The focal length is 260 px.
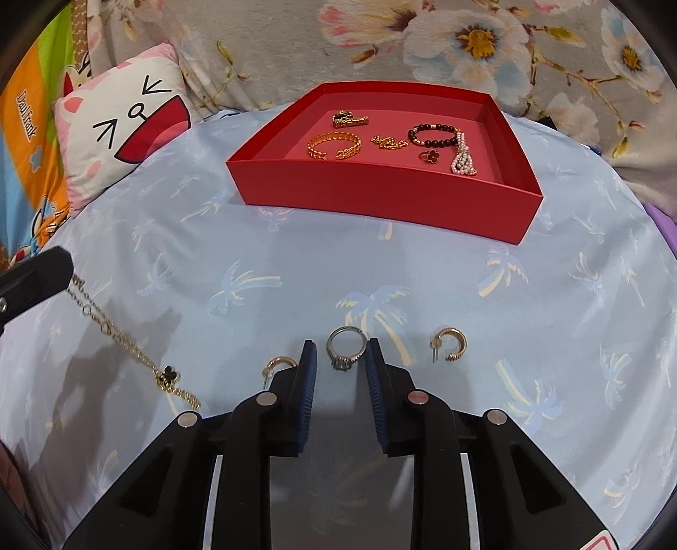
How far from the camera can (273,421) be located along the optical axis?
0.232ft

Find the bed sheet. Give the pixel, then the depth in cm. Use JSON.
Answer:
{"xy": [212, 262], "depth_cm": 17.9}

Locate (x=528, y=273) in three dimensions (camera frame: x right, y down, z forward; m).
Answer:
(0.132, -0.008, 0.150)

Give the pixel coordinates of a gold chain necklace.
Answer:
[127,342]

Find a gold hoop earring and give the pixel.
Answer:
(278,361)

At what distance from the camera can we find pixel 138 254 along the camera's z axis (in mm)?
199

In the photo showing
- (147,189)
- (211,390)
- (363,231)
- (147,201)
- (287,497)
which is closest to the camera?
(287,497)

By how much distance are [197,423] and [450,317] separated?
0.427 ft

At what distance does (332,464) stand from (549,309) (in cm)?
15.6

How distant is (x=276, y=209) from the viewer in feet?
0.699

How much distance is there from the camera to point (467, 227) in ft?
0.563

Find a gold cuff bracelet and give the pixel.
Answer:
(334, 146)

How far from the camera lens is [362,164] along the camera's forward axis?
157 millimetres

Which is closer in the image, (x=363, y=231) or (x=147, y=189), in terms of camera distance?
(x=363, y=231)

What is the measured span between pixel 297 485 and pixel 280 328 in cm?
8.3

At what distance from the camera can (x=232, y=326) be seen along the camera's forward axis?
0.471 ft

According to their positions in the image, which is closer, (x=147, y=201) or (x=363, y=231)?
(x=363, y=231)

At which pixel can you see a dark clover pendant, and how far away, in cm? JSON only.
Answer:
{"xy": [169, 374], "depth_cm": 12.4}

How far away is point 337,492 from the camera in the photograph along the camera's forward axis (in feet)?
0.282

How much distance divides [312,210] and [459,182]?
11.7cm

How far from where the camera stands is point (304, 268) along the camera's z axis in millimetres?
168

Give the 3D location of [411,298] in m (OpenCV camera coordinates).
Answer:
(0.041, 0.008, 0.147)

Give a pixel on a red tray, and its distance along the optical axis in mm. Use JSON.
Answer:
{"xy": [381, 199], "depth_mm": 177}
